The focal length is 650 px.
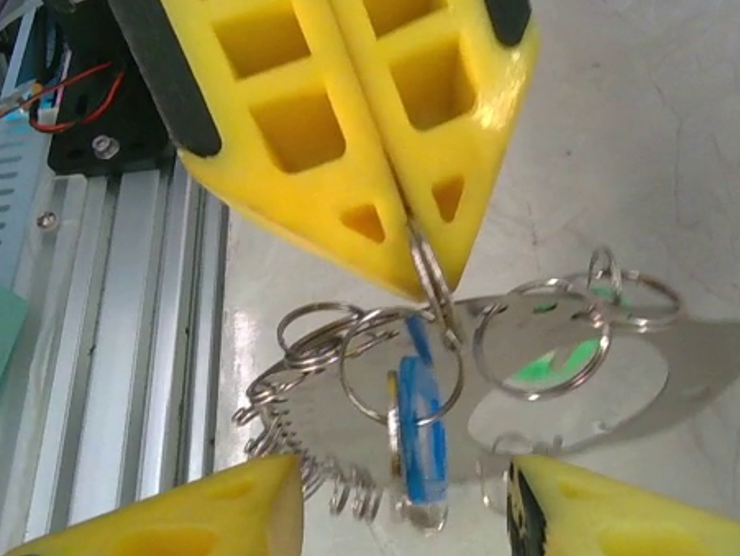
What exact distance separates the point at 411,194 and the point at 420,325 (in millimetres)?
30

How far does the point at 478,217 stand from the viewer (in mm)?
89

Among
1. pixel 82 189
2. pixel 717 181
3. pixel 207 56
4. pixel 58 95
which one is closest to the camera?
pixel 207 56

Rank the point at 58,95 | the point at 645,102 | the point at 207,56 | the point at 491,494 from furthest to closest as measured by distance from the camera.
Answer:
the point at 58,95, the point at 645,102, the point at 491,494, the point at 207,56

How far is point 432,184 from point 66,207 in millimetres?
313

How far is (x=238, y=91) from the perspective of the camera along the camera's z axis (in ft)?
0.27

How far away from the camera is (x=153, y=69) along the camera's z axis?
3.17 inches

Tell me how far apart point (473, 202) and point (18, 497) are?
27.8 centimetres

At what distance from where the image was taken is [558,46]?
0.35 m

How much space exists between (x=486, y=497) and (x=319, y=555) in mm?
70

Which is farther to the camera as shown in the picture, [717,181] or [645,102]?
[645,102]

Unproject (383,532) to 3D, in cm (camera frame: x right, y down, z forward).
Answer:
(0.5, 10.0, 25.8)

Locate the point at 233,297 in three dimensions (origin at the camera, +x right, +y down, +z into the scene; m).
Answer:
(-0.065, 0.009, 0.312)

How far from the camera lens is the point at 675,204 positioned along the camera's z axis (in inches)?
11.75

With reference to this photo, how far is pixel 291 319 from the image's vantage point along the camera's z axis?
0.975 feet

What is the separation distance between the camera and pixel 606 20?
35.2cm

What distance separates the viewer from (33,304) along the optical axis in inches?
12.78

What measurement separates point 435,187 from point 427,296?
15 mm

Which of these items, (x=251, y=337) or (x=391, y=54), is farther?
(x=251, y=337)

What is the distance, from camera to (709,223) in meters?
0.29

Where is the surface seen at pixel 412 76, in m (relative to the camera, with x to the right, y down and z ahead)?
(0.006, -0.027, 0.085)

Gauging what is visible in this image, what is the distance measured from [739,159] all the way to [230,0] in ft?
0.98

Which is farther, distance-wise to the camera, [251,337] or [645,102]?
[645,102]
